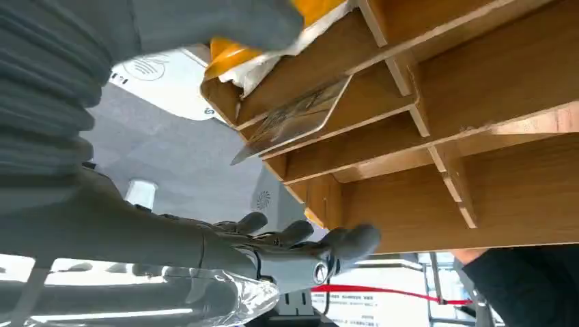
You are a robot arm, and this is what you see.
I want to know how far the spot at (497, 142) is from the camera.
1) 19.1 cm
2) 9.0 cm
1)
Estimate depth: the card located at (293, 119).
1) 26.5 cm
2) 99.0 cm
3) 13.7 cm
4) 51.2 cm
3)
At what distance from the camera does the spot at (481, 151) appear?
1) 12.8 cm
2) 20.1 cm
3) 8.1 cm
2)
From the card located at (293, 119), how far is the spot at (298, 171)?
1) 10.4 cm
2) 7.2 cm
2)
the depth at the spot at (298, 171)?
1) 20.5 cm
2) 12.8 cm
1)
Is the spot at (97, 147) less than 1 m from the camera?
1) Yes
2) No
2)
